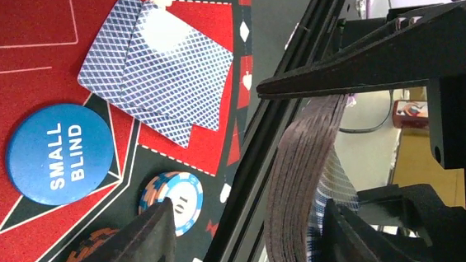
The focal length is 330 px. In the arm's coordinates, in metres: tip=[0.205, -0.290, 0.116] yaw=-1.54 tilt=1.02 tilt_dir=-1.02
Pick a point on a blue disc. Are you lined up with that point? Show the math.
Blue disc: at (59, 155)
Going straight down, the gripper lands at: (249, 220)
Gap right in the picture: about -0.007 m
Gap up in the picture: about 0.010 m
Picture right, in the arm's axes = (cos(yaw), sin(yaw)) = (cos(-1.54), sin(-1.54)) = (0.031, -1.000)
Picture up, in the arm's axes = (-sin(yaw), cos(yaw)) = (1.000, 0.031)
Move = gap right * picture right + gap up * picture up = -0.007 * (0.031, -1.000) + 0.010 * (1.000, 0.031) = (0.010, 0.007) m
Target = tip + move = (0.205, -0.290) + (0.010, 0.007) = (0.215, -0.283) m
Distance to move = sqrt(0.010^2 + 0.007^2) = 0.012 m
Lined up (within 0.02 m)? 0.012 < 0.02, so yes
